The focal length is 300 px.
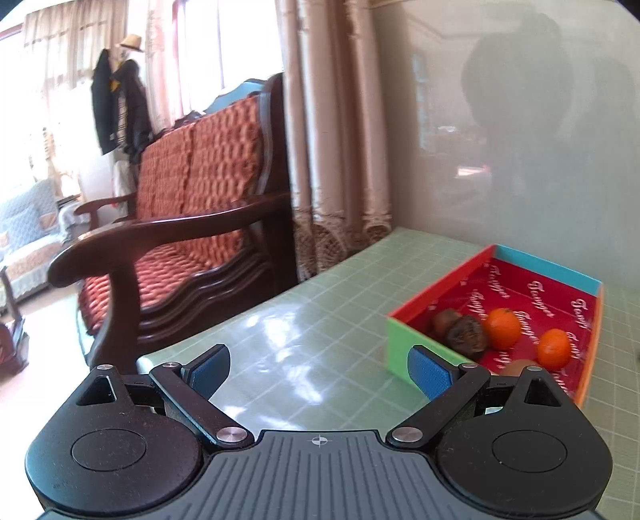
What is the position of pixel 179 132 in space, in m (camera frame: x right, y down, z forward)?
(-0.614, -0.626, 1.091)

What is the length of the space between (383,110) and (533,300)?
498 millimetres

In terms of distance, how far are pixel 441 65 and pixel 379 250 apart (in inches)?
16.04

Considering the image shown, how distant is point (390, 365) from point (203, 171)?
92.7 centimetres

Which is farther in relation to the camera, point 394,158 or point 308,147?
point 394,158

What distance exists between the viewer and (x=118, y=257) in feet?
1.52

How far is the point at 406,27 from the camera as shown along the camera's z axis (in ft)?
1.50

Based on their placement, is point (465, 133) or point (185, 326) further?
point (185, 326)

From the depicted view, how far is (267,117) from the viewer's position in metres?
0.67

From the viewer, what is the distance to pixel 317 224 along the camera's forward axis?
2.062ft

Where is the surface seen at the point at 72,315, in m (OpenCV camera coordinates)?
(-1.479, 0.234, 1.315)

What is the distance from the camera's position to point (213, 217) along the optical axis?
57.7cm

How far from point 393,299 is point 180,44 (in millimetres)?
1963

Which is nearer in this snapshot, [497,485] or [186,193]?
[497,485]

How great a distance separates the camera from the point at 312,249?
663mm

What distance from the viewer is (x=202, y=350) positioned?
0.30 meters

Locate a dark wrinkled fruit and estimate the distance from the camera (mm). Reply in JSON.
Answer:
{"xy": [466, 338], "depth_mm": 240}

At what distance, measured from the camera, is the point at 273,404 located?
0.24m
